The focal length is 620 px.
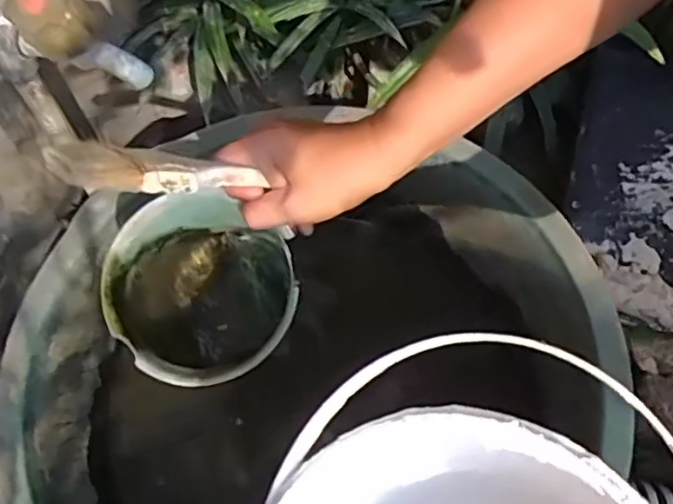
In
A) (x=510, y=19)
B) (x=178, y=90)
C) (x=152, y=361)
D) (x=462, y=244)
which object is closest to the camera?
(x=510, y=19)

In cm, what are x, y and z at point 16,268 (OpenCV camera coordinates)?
(-33.2, 1.7, 64.3)

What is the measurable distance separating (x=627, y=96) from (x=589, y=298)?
310mm

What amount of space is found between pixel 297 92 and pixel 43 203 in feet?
1.128

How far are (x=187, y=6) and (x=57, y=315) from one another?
417 mm

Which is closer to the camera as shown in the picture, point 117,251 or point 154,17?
point 117,251

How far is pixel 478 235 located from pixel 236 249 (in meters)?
0.281

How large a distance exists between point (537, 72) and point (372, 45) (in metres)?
0.410

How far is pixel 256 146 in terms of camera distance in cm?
42.1

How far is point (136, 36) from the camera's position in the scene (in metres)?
0.714

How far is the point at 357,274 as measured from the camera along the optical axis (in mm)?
757

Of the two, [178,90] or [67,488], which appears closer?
[67,488]

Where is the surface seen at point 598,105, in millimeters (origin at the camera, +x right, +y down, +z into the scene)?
(312, -174, 746)

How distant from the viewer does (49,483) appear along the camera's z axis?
572mm

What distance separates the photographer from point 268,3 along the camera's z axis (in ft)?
2.422

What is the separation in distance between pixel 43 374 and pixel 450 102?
18.15 inches

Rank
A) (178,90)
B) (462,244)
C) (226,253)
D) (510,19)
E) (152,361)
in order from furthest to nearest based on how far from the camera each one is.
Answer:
(178,90), (462,244), (226,253), (152,361), (510,19)

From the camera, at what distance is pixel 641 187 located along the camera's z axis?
0.760 metres

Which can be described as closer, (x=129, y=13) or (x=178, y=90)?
(x=129, y=13)

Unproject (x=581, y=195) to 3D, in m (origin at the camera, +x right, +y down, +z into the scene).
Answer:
(0.296, -0.069, 0.758)

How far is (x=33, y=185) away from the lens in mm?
635

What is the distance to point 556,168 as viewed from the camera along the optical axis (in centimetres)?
74.6

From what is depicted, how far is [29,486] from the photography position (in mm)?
532
